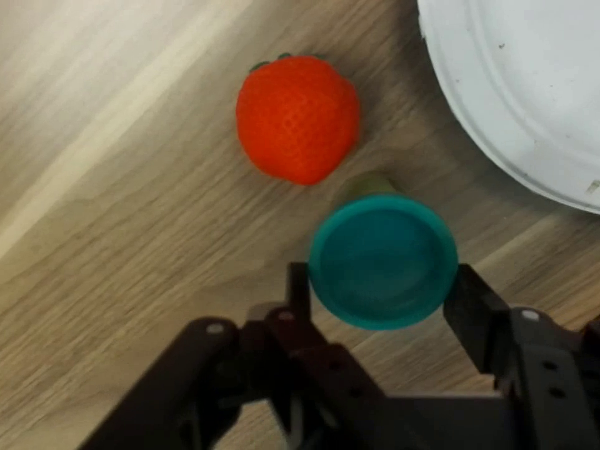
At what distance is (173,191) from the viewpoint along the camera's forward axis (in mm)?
205

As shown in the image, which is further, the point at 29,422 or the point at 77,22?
the point at 29,422

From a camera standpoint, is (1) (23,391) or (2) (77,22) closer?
(2) (77,22)

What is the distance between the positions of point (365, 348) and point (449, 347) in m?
0.04

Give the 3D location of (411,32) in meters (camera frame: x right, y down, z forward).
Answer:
(0.043, -0.075, 0.179)

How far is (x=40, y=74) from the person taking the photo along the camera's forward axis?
18.5cm

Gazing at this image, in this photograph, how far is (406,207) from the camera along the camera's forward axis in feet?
0.51

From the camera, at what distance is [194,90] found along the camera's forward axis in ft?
0.61

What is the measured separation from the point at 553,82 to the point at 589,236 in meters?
0.08

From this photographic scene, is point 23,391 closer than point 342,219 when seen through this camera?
No

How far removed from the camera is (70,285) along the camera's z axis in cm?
22.4

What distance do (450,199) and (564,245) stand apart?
0.203 feet

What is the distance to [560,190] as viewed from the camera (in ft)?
0.60

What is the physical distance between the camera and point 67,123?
19.2cm

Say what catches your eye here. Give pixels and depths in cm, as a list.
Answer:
- green-lidded tub (384, 262): 17.0 cm
- strawberry (297, 119): 15.0 cm

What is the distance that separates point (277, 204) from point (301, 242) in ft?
0.07

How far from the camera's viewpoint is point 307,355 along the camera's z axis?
9.9 centimetres

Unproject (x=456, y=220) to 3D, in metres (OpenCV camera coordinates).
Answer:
(0.072, -0.002, 0.212)
